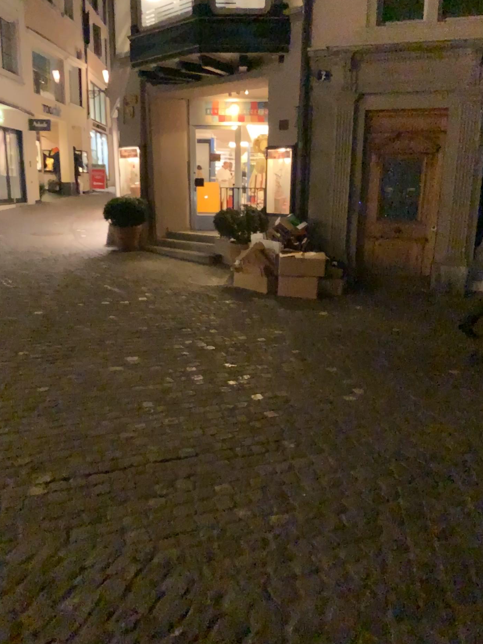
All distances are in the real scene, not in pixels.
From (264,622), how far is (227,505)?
683 millimetres

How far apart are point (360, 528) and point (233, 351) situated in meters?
2.51

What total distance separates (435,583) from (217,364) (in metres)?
2.55

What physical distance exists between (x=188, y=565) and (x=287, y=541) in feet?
1.34

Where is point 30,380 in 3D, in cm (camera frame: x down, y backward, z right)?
(41, -387, -148)

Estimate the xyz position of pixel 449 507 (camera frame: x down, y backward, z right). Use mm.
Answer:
(831, -2487, 927)

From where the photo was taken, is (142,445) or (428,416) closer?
(142,445)

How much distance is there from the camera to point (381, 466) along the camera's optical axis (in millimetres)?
2840

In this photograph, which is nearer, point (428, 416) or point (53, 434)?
point (53, 434)

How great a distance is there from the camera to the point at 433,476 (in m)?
2.75

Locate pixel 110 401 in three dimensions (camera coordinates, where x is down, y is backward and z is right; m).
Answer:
(0.51, -3.54, -0.83)

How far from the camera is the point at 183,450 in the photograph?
2.95m

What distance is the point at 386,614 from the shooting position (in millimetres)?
1860

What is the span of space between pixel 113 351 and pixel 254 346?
1.20m

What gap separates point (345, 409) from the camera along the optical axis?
11.7 ft

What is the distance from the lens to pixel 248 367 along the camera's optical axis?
4.30 meters

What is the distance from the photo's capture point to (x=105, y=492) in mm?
2517

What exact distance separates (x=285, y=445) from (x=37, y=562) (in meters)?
1.42

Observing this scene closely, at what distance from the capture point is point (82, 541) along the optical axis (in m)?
2.18

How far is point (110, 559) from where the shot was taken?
6.81ft
